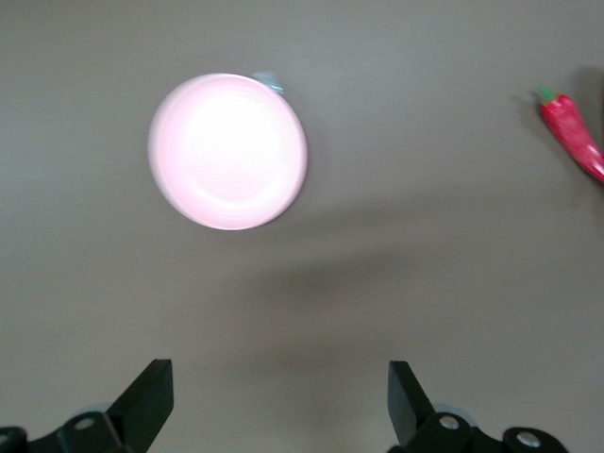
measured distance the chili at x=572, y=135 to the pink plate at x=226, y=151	43.7 centimetres.
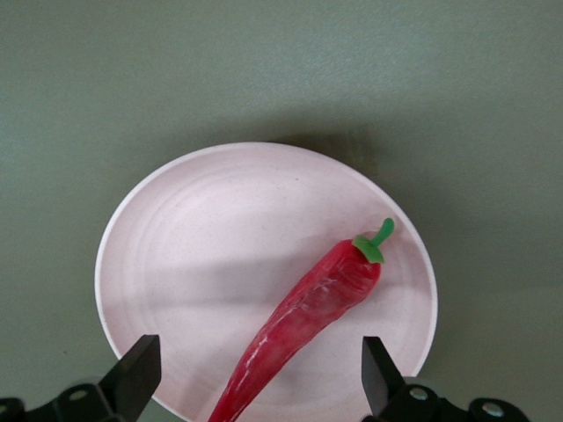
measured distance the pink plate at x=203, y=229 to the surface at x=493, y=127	17.2 centimetres.
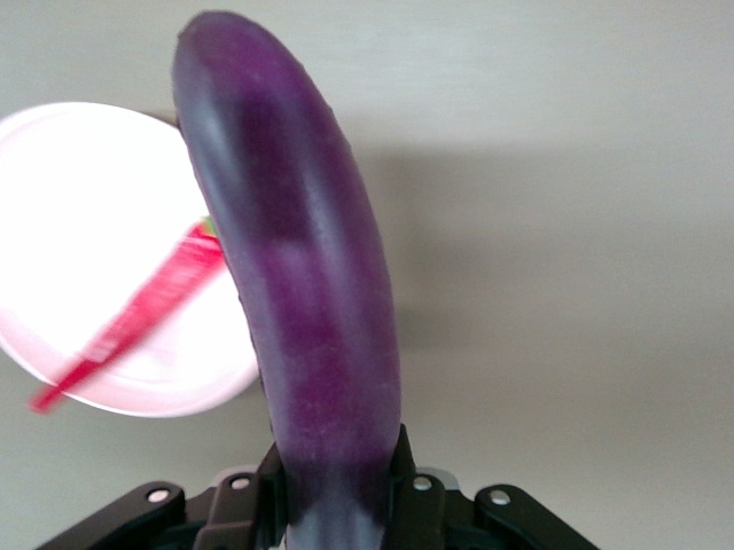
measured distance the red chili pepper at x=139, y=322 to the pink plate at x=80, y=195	8.7 centimetres.
